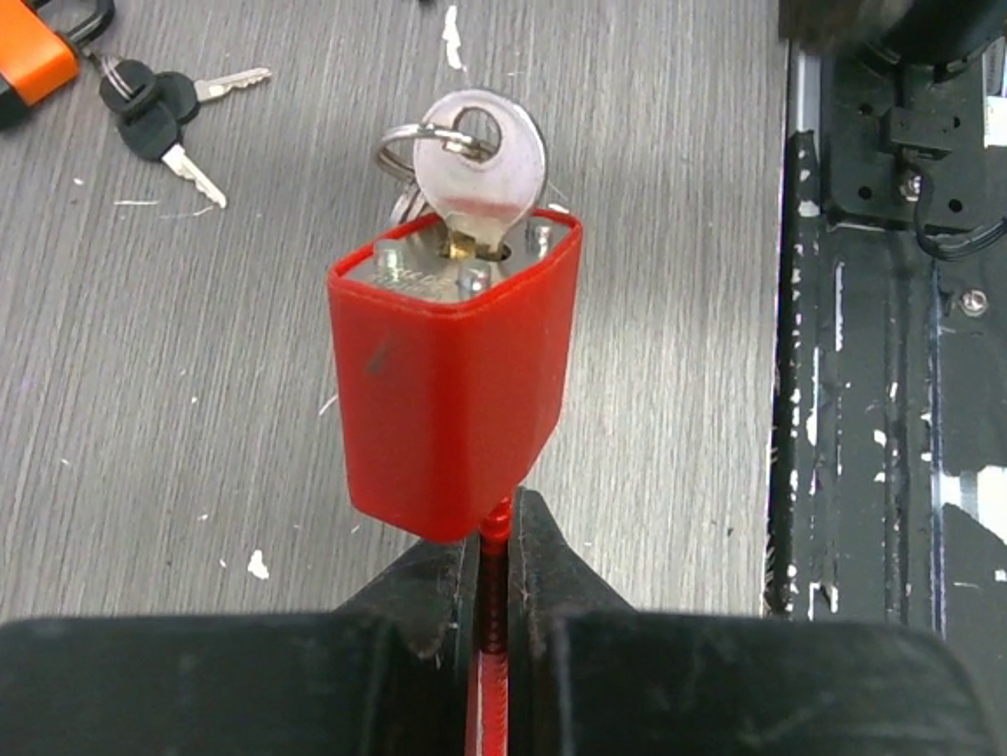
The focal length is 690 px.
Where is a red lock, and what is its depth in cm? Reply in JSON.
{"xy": [451, 348], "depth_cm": 6.4}
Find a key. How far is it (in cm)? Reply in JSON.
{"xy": [152, 135], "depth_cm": 27.1}
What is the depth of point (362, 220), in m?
0.278
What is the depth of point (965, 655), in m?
0.261
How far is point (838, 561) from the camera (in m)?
0.267
